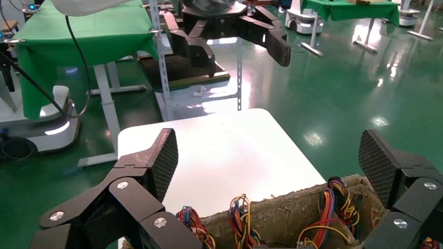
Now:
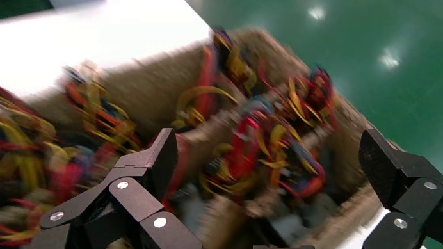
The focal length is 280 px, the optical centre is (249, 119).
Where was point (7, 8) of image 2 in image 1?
[124, 104]
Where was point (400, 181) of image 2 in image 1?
on the gripper
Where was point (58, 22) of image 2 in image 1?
[180, 130]
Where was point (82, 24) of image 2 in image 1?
[198, 134]
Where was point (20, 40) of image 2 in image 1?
[153, 143]
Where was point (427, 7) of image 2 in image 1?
out of view
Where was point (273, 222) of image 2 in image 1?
out of view
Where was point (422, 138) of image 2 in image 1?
out of view
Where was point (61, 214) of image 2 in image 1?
on the gripper
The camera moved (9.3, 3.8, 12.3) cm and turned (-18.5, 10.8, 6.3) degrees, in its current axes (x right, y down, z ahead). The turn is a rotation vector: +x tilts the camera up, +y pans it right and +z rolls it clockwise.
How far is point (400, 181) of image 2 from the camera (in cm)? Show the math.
In image 1: it moves with the camera, so can't triangulate
Depth by eye ≈ 11.2 cm
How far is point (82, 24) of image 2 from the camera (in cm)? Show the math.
In image 1: (198, 134)
Lens distortion: small
With the camera's turn undone = (198, 134) rotated by (18.5, -10.8, -6.3) degrees = (135, 49)
Disparity in x = 135 - 82 = 53 px
Pixels from centre = 135 - 249 = -114 px
Depth = (focal length × move right - pixels from centre × move ahead) / disparity = (280 × 9.3 - (-114) × 12.3) / 53 = (2604 - (-1402.2)) / 53 = 4006.2 / 53 = 75.6 cm
